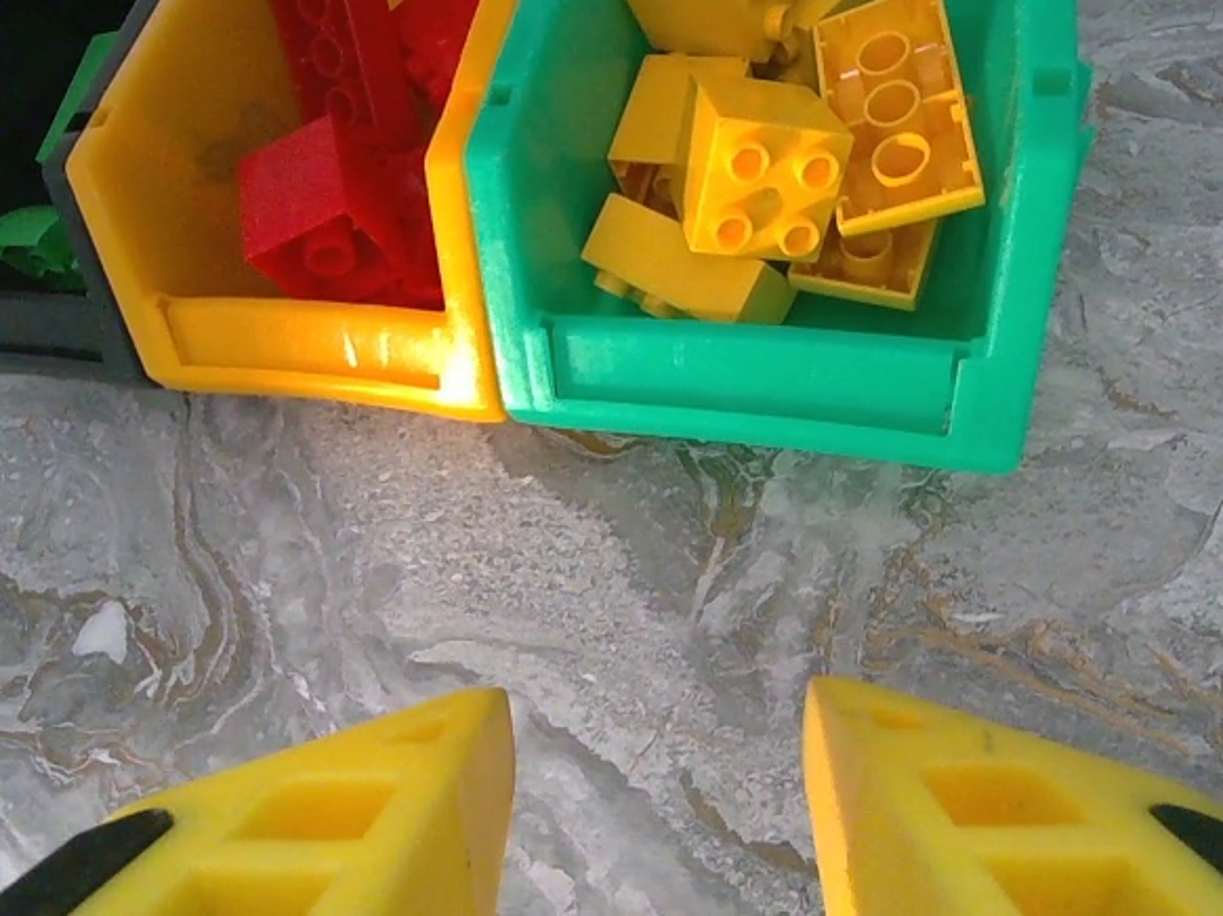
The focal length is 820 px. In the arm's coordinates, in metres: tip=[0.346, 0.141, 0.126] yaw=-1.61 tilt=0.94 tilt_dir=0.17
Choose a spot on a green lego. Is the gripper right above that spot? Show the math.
Green lego: at (17, 238)
Going straight down, the gripper lands at: (791, 774)
Gap right in the image ≈ -0.253 m
Gap up in the image ≈ 0.180 m
Image right, in the arm's axes = (cos(yaw), sin(yaw)) = (cos(-1.61), sin(-1.61)) = (-0.039, -0.999)
Image up, in the arm's axes = (-sin(yaw), cos(yaw)) = (0.999, -0.039)
Move = gap right × image right + gap up × image up = -0.253 × (-0.039, -0.999) + 0.180 × (0.999, -0.039) = (0.190, 0.246) m
Goal = tip + move = (0.346, 0.141) + (0.190, 0.246) = (0.536, 0.387) m
Distance to move = √(0.190² + 0.246²) = 0.311 m
Lined up (within 0.02 m)? 0.311 ≥ 0.02, so no
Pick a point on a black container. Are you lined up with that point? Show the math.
Black container: at (38, 318)
Going straight down, the gripper lands at: (791, 774)
Gap right in the image ≈ -0.219 m
Gap up in the image ≈ 0.137 m
Image right, in the arm's axes = (cos(yaw), sin(yaw)) = (cos(-1.61), sin(-1.61)) = (-0.039, -0.999)
Image up, in the arm's axes = (-sin(yaw), cos(yaw)) = (0.999, -0.039)
Move = gap right × image right + gap up × image up = -0.219 × (-0.039, -0.999) + 0.137 × (0.999, -0.039) = (0.145, 0.213) m
Goal = tip + move = (0.346, 0.141) + (0.145, 0.213) = (0.491, 0.354) m
Distance to move = √(0.145² + 0.213²) = 0.258 m
Lined up (within 0.02 m)? 0.258 ≥ 0.02, so no
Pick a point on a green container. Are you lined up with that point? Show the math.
Green container: at (753, 381)
Going straight down, the gripper lands at: (791, 774)
Gap right in the image ≈ 0.005 m (as if seen from straight overhead; perspective puts the point's pixel left of the landing spot)
Gap up in the image ≈ 0.077 m
Image right, in the arm's axes = (cos(yaw), sin(yaw)) = (cos(-1.61), sin(-1.61)) = (-0.039, -0.999)
Image up, in the arm's axes = (-sin(yaw), cos(yaw)) = (0.999, -0.039)
Move = gap right × image right + gap up × image up = 0.005 × (-0.039, -0.999) + 0.077 × (0.999, -0.039) = (0.077, -0.008) m
Goal = tip + move = (0.346, 0.141) + (0.077, -0.008) = (0.423, 0.133) m
Distance to move = √(0.077² + (-0.008)²) = 0.077 m
Lined up (within 0.02 m)? 0.077 ≥ 0.02, so no
